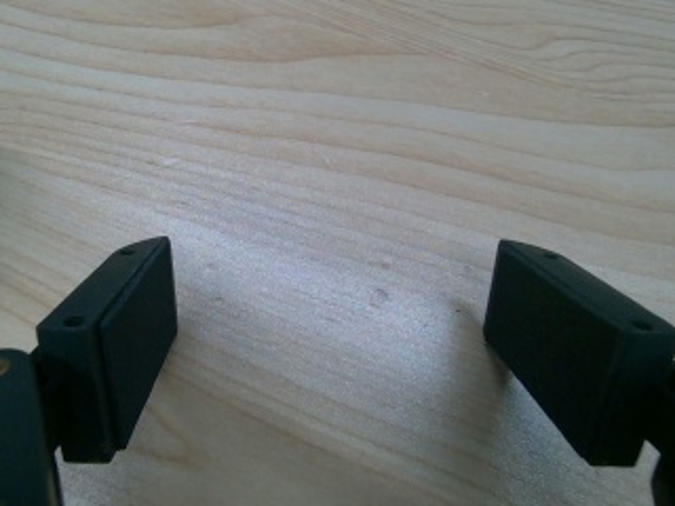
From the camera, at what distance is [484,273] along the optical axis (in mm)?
114

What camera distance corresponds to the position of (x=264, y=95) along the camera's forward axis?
0.135 metres

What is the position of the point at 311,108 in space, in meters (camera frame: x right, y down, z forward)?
(-0.008, -0.042, 0.134)

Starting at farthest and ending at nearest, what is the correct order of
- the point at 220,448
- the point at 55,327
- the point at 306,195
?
the point at 306,195 → the point at 220,448 → the point at 55,327

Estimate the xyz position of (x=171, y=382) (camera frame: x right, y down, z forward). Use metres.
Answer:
(-0.035, 0.028, 0.094)

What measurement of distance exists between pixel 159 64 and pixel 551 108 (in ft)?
0.395

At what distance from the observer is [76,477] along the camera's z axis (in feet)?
0.264

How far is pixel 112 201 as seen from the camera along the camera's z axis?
114mm

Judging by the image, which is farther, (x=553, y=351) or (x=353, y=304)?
(x=353, y=304)

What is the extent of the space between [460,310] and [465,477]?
3.5 centimetres

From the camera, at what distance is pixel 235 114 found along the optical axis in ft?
0.429

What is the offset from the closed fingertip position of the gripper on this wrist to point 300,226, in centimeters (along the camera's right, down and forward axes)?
(-0.8, -1.5, 0.3)

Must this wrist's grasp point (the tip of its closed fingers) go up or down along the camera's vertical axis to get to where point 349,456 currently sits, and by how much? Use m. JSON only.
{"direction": "down", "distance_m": 0.032}

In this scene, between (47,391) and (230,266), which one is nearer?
(47,391)

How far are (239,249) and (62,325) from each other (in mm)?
55

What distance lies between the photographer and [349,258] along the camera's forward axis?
0.112 metres

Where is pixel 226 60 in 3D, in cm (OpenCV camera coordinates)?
(-3.5, -6.1, 14.1)

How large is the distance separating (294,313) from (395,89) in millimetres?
78

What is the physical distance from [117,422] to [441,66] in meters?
0.135

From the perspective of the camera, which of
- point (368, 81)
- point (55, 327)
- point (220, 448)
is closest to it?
point (55, 327)

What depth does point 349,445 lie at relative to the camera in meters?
0.092

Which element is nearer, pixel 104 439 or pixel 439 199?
pixel 104 439

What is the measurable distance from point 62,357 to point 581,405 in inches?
2.96

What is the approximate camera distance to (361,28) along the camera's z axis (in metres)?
0.154

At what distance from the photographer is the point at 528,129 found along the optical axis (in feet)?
0.453

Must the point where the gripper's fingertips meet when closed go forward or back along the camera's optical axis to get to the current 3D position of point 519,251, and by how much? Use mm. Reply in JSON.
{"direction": "back", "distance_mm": 25}

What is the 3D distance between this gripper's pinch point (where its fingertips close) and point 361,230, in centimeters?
1.7
